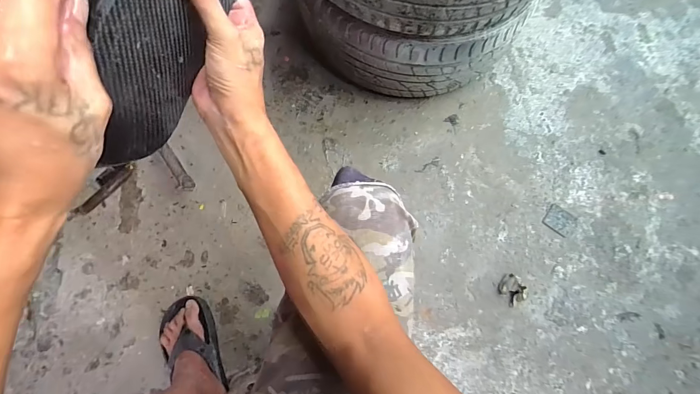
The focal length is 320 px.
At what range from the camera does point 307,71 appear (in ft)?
2.950

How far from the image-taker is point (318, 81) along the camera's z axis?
88.9 centimetres

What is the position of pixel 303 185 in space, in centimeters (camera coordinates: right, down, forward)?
(-4.4, -1.1, 30.4)

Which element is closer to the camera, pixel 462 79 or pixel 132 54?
pixel 132 54

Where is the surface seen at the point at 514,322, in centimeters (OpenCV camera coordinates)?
(39.2, 29.9, 76.4)

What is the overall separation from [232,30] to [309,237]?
0.608ft

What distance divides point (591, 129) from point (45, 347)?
4.820ft

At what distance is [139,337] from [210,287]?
18.5 centimetres

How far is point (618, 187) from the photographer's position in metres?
0.887

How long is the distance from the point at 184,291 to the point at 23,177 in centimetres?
67.0

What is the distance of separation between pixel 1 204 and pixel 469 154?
2.843 feet

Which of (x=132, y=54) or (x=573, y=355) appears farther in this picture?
(x=573, y=355)

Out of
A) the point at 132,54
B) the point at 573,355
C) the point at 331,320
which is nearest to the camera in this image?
the point at 132,54

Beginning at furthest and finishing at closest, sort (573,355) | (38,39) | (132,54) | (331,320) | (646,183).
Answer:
(646,183) > (573,355) > (331,320) > (132,54) > (38,39)

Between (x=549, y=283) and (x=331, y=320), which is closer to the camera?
(x=331, y=320)

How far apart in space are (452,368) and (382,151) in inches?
21.71

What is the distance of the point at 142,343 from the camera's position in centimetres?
73.0

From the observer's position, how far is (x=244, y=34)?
0.946 feet

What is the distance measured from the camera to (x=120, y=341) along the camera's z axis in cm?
73.1

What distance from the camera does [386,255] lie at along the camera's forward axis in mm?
345

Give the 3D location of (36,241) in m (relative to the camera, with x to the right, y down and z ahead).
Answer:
(-0.178, 0.025, 0.183)

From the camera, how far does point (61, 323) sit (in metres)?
0.730

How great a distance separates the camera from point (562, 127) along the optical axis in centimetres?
90.4
